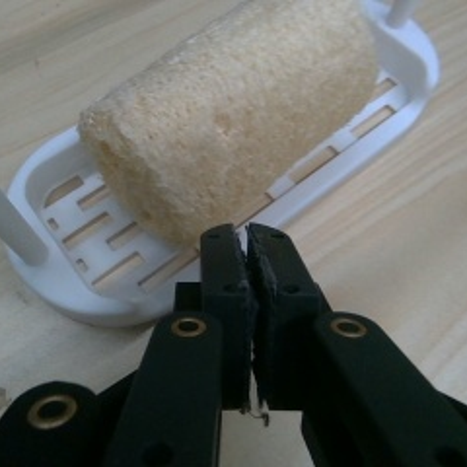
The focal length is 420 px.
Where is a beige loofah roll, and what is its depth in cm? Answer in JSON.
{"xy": [203, 129], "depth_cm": 10.4}
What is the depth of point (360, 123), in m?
0.16
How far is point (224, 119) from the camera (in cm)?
10.5
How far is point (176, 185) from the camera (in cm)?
10.4
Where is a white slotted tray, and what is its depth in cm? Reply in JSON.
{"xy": [111, 271], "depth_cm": 13.2}
